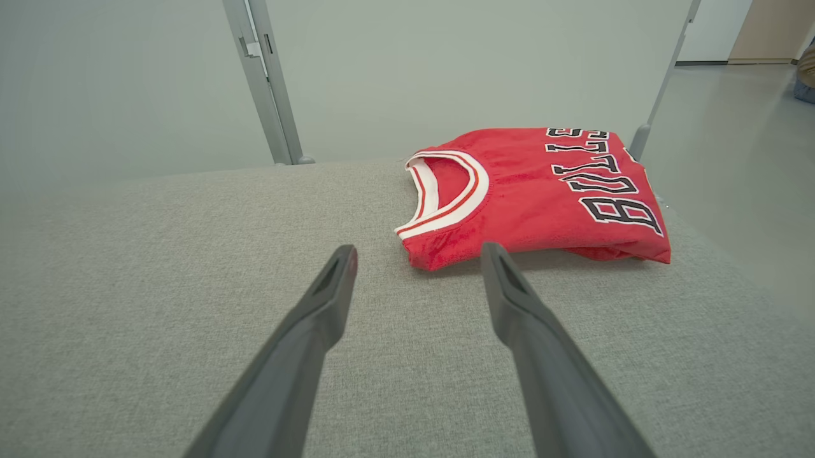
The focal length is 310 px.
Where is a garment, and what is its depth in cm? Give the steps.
Location: (530, 189)
Edges: (418, 201), (653, 193)
Span in pixels = √((653 - 418)² + (201 - 193)²) = 235 px
Real span ≈ 19.9 cm
Depth = focal length · real span / span in pixels = 310 · 19.9 / 235 = 26.3 cm
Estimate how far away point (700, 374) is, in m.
0.183
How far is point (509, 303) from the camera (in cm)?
8.3
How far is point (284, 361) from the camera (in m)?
0.064
